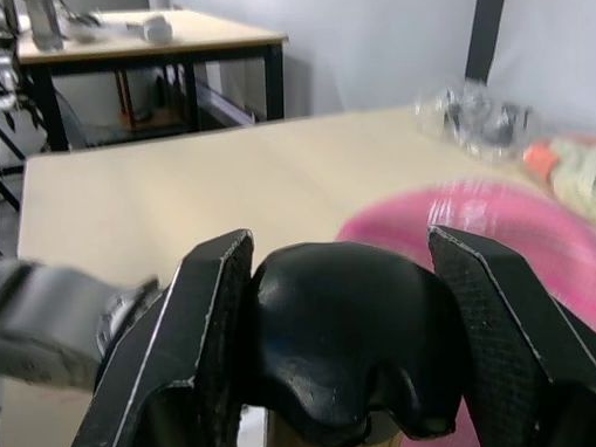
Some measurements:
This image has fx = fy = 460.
* **the black handle at (341, 323) depth value:** 7 cm.
* **lens-to-spot at pixel (374, 344) distance:** 7 cm.
* **far object the spot at pixel (129, 297) vs the spot at pixel (511, 176):** The spot at pixel (511, 176).
* **closer to viewer the spot at pixel (26, 263) vs the spot at pixel (348, 353):** The spot at pixel (348, 353).
* **range to the spot at pixel (495, 389):** 7 cm.
